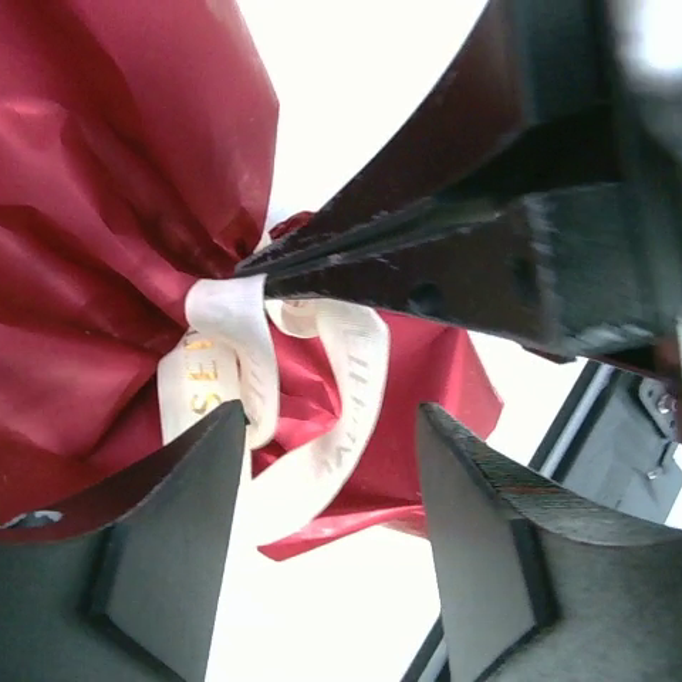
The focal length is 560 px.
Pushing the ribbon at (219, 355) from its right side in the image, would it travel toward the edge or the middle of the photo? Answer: the edge
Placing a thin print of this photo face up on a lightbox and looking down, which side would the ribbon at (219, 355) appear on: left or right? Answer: left
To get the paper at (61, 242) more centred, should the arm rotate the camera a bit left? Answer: yes
